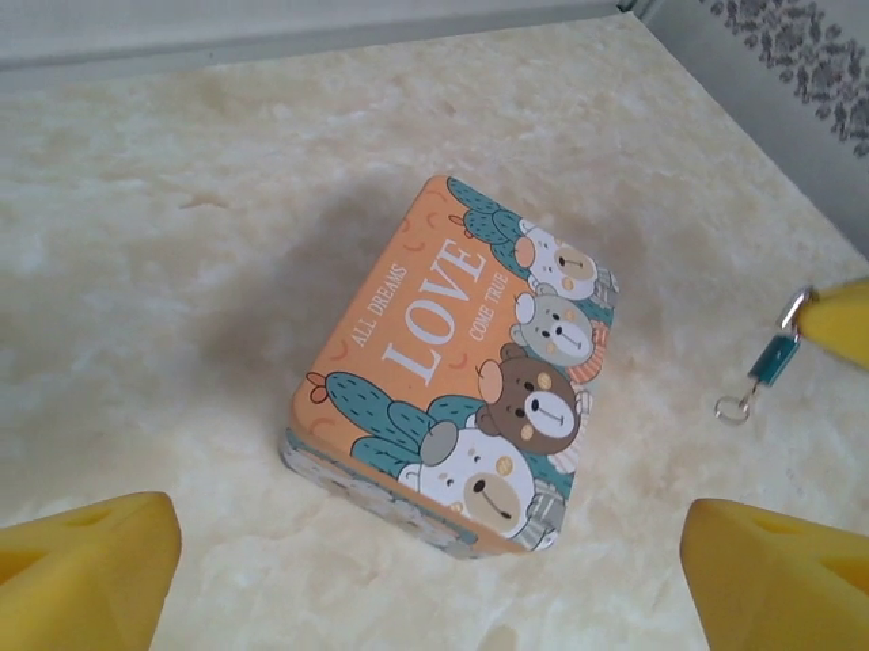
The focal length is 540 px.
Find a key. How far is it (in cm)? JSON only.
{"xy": [790, 309], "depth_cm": 25.1}
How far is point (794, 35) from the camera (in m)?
0.60
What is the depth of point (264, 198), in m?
0.35
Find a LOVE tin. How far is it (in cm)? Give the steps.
Location: (448, 368)
Edges: (347, 311), (581, 434)
Span in the image = √((581 - 347)² + (434 - 311)²) = 264 px
True span ≈ 12.6 cm
Depth = focal length × true span / span in the image = 540 × 12.6 / 264 = 25.8 cm
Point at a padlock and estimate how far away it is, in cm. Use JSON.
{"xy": [774, 356], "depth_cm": 25.3}
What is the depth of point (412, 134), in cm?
42.4
